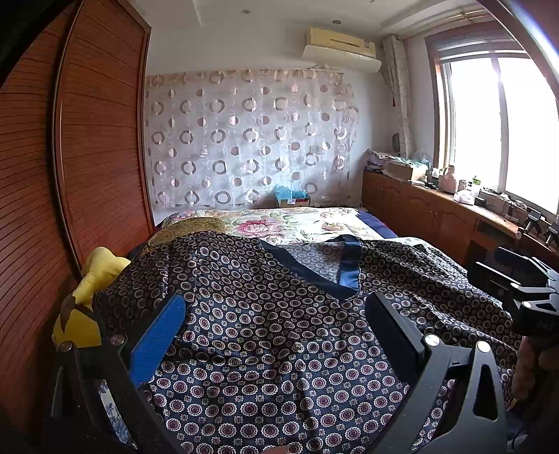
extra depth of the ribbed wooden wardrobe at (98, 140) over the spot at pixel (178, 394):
42.4 cm.
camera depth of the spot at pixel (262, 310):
28.1 cm.
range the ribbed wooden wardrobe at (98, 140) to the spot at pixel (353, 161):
212.7 cm.
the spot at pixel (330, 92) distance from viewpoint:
173.0 cm.
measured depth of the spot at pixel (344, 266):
38.7 cm.
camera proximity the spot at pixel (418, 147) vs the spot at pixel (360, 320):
The spot at pixel (360, 320).
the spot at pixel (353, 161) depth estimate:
202.9 cm.
